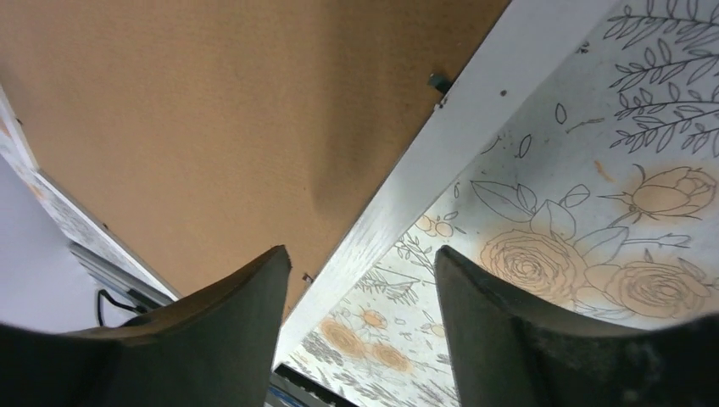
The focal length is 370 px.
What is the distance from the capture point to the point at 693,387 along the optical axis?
0.110 ft

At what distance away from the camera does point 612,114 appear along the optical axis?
0.342ft

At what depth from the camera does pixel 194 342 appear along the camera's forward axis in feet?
0.211

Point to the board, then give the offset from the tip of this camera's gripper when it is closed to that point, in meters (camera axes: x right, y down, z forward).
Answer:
(186, 111), offset (-0.089, -0.067, 0.036)

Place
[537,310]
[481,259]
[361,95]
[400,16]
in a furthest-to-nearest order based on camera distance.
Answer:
[481,259]
[361,95]
[400,16]
[537,310]

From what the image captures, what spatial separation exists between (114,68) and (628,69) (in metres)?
0.235

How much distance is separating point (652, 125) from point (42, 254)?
2.891 feet

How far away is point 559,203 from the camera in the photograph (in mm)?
128

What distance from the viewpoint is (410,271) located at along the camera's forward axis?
0.191 metres

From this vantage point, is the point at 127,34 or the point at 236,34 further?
the point at 127,34

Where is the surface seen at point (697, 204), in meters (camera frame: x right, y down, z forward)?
(0.097, -0.001, 0.106)

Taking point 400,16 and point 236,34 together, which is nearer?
point 400,16

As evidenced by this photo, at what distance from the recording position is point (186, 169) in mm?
220

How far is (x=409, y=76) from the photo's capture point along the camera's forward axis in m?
0.112

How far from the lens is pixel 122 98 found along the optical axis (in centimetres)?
21.3

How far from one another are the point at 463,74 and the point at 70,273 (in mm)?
874

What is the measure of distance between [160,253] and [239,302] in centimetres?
29.7

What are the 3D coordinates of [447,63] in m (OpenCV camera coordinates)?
(0.024, -0.041, 0.103)
